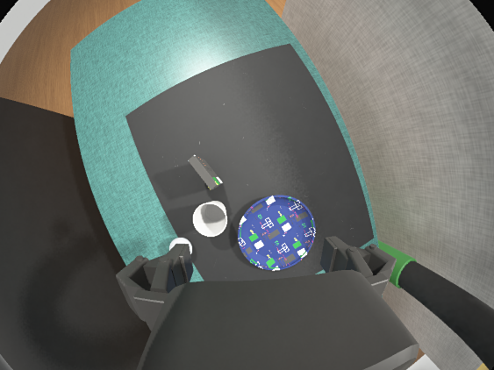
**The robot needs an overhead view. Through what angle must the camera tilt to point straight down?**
4 degrees

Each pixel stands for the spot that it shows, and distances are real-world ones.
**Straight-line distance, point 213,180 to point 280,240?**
6.6 inches

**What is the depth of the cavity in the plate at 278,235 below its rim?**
0.4 inches

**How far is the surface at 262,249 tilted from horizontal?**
0 degrees

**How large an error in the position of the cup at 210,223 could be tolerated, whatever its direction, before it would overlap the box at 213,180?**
0.7 inches

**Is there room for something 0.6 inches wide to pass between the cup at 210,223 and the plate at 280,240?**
yes

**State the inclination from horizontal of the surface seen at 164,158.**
0 degrees

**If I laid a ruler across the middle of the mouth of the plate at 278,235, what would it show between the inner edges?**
5.1 inches

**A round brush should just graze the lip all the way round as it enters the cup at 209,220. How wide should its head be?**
1.8 inches

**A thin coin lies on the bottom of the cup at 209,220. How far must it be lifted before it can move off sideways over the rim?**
2.4 inches

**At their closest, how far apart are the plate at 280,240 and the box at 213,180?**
2.3 inches

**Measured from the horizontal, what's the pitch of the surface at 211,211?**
1 degree

